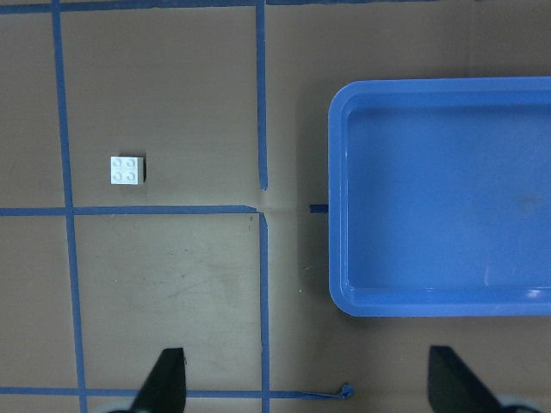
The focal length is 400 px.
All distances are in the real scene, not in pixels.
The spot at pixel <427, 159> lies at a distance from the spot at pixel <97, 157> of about 40 cm.
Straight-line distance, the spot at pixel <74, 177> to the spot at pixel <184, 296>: 20 cm.
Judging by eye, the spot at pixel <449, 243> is 48 cm from the camera.
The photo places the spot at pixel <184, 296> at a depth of 50 cm.
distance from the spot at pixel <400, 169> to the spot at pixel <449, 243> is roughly 11 cm
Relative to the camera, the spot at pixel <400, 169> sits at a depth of 47 cm.
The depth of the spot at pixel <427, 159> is 47 cm.
